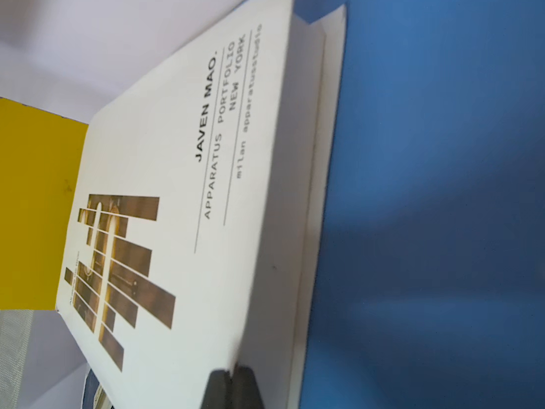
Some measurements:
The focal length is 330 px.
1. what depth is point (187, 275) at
12.4 cm
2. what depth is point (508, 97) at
8.0 cm
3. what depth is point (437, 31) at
9.0 cm
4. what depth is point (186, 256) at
12.7 cm
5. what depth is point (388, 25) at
10.1 cm
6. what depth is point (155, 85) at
18.9 cm
